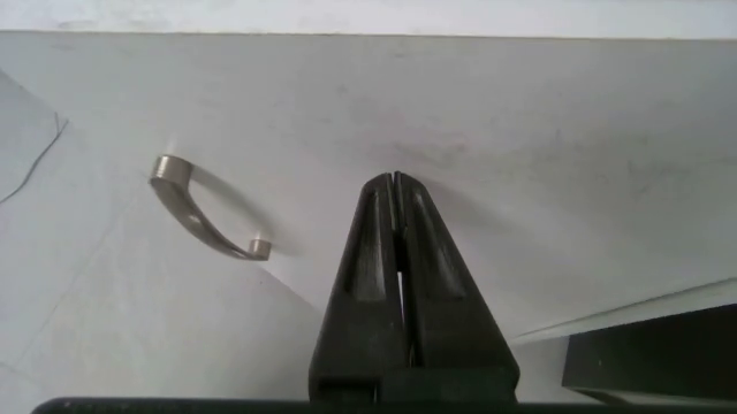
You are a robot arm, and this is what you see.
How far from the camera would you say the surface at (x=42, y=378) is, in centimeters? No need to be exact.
The depth is 95 centimeters.
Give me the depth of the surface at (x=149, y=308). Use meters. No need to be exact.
0.98 meters from the camera.
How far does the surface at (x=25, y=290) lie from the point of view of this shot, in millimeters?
It's about 1033 millimeters away.
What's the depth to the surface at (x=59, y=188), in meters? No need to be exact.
It's 1.13 meters away.
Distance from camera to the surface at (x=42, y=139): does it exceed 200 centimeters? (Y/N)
N
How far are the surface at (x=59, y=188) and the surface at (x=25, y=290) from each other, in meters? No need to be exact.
~0.31 meters
